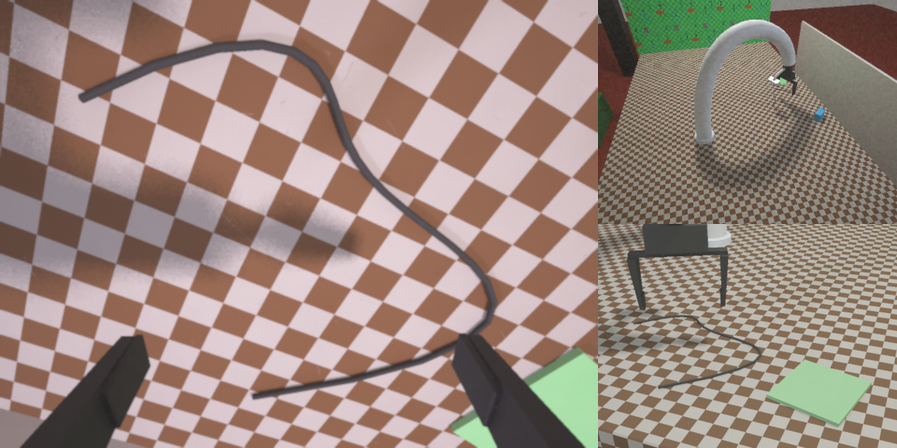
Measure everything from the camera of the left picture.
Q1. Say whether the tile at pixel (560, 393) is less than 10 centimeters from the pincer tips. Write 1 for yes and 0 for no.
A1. 0

